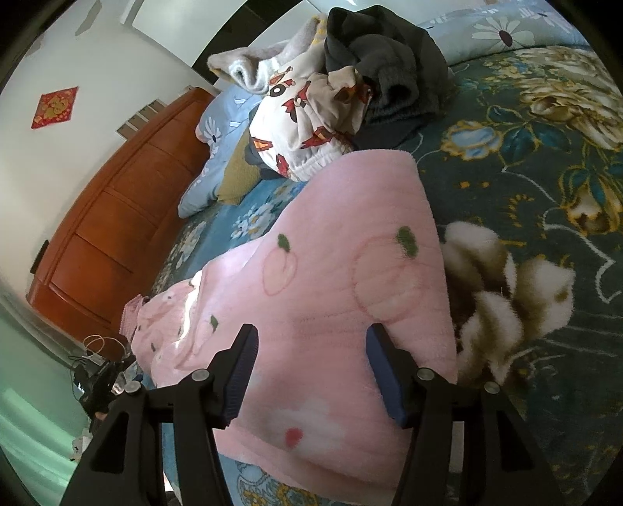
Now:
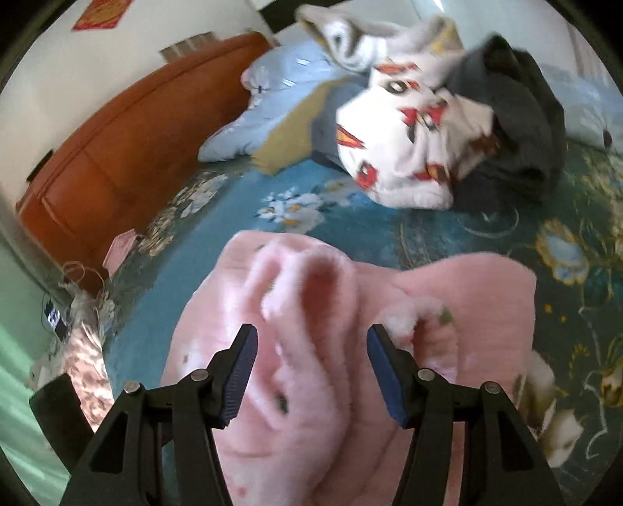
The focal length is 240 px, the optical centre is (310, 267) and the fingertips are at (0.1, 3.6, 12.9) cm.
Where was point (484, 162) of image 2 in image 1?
[368, 109]
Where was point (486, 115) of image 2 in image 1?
[345, 72]
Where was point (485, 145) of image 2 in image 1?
[358, 95]
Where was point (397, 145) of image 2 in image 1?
[286, 130]
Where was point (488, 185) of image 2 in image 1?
[386, 126]
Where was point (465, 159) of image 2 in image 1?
[352, 116]
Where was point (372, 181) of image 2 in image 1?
[286, 166]
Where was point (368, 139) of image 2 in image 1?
[271, 137]
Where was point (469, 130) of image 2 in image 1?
[331, 91]
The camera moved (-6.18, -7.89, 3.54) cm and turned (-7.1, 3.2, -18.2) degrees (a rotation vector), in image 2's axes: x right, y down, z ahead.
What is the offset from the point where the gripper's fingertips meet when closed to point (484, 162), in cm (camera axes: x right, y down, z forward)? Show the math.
Match in image 1: (368, 109)
Lens distortion: too large to triangulate
Estimated depth ≈ 17.8 cm
Right of the camera ≈ 17.7 cm
Down from the camera ≈ -10.7 cm
Offset = (right, down, depth) − fingertips = (17.7, -10.7, 17.8) − (0.1, 3.6, 12.9) = (17.6, -14.3, 4.9) cm
If I closed now, would that point be between the fingertips? no
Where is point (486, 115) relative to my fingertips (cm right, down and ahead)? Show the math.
Match in image 1: (345, 72)
Lens distortion: too large to triangulate
Estimated depth ≈ 14.3 cm
Right of the camera ≈ 16.5 cm
Down from the camera ≈ -14.3 cm
Offset = (right, down, depth) − fingertips = (16.5, -14.3, 14.3) − (0.1, 3.6, 12.9) = (16.4, -17.9, 1.4) cm
If I closed now, would that point be between the fingertips? no
